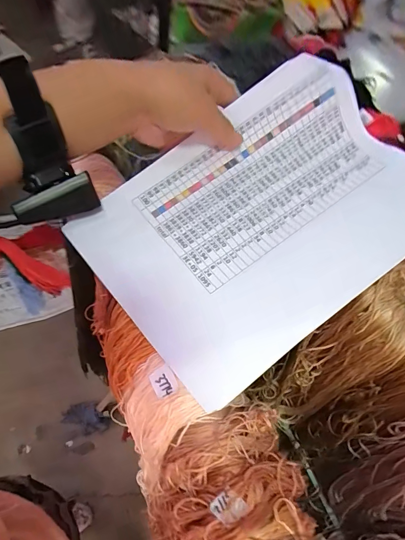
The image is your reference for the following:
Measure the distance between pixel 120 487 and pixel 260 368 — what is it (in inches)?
40.94

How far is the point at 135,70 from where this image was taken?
0.28m

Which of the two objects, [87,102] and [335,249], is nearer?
[87,102]

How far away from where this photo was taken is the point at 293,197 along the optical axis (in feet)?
1.16

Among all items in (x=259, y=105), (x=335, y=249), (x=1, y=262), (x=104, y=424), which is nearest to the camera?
(x=335, y=249)

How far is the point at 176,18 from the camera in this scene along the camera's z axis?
130.0 centimetres

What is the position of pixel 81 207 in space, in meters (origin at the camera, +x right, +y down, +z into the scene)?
(-0.106, -0.051, 0.310)

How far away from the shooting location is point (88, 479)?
1.02m

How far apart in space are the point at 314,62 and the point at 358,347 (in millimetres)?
245

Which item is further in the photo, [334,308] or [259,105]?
[259,105]

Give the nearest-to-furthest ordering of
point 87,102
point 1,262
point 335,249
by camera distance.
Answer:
1. point 87,102
2. point 335,249
3. point 1,262

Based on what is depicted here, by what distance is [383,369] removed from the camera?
286mm

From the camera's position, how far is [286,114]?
1.221 ft

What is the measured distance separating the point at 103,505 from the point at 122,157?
1.06 metres

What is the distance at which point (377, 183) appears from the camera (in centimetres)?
35.9

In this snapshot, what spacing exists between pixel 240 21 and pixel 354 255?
1346 millimetres

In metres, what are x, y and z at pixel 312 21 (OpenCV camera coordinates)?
(0.362, -0.827, 1.513)

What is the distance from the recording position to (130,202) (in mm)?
332

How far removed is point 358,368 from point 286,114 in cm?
23.8

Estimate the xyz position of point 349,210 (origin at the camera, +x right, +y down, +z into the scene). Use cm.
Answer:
(12.3, -4.5, 33.9)

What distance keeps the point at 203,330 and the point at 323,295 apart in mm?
98

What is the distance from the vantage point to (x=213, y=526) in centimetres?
20.8

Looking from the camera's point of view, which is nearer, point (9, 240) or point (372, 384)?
point (372, 384)
